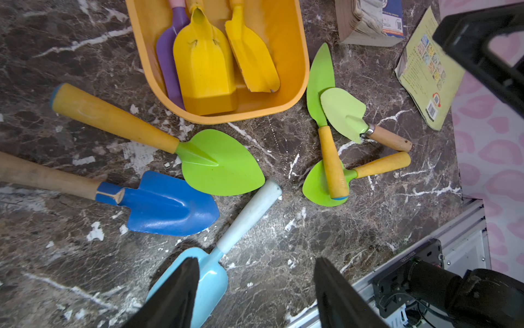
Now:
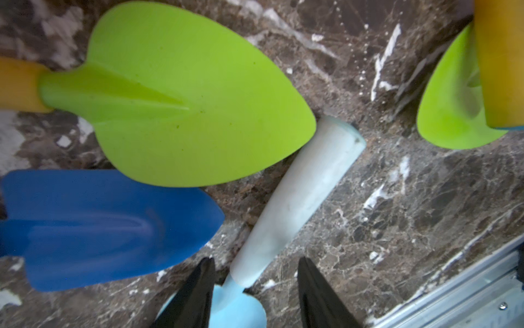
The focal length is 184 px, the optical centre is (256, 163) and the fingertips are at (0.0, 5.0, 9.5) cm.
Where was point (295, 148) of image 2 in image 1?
[256, 188]
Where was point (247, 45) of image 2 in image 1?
[244, 148]
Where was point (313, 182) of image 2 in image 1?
[261, 202]
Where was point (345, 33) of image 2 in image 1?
[279, 152]
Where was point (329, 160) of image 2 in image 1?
[268, 194]
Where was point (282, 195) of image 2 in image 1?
[248, 207]
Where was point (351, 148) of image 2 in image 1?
[275, 191]
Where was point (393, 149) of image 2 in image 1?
[298, 202]
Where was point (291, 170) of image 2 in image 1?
[253, 197]
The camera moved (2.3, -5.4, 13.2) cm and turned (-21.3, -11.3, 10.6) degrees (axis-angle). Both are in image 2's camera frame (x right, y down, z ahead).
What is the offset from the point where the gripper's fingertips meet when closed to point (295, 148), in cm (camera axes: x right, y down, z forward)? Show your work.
In image 1: (256, 188)
Lens distortion: small, but non-square pixels can throw off triangulation
Estimated depth ≈ 9.2 cm
Right of the camera = (x − centre x) × depth / focal length = (295 − 256) × 9.2 / 184 = 1.9 cm
Down from the camera = (y − centre y) × depth / focal length = (148 − 163) × 9.2 / 184 = -0.8 cm
From the fingertips = (right, down, depth) − fingertips = (1.9, -0.8, 9.2) − (0.0, 5.0, 9.5) = (1.9, -5.8, -0.3) cm
If I closed now, would that point be between the fingertips? no
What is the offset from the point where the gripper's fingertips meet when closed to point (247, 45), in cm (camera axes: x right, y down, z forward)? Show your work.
In image 1: (244, 148)
Lens distortion: small, but non-square pixels can throw off triangulation
Estimated depth ≈ 7.6 cm
Right of the camera ≈ -0.4 cm
Down from the camera ≈ -4.6 cm
From the fingertips = (right, down, depth) − fingertips = (-0.4, -4.6, 7.6) − (0.0, 5.0, 9.5) = (-0.4, -9.6, -1.9) cm
If I closed now, would that point be between the fingertips? no
